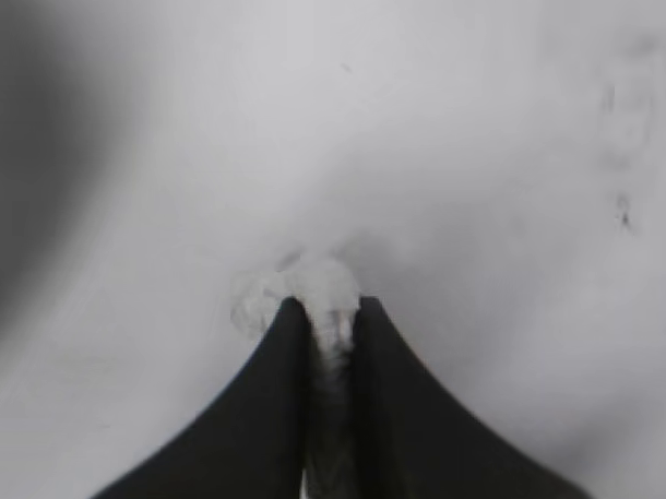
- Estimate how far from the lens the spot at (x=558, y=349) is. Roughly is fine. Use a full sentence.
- Along the camera's viewing axis, the spot at (x=558, y=349) is 0.15 m out.
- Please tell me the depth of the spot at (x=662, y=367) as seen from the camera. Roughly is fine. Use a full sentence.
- Looking through the camera, the spot at (x=662, y=367) is about 0.15 m away.
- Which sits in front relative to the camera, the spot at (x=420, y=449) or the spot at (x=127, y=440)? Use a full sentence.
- Between the spot at (x=420, y=449) and the spot at (x=127, y=440), the one more in the foreground is the spot at (x=420, y=449).
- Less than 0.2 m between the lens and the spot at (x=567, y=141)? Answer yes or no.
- yes
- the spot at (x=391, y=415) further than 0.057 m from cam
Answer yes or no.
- yes
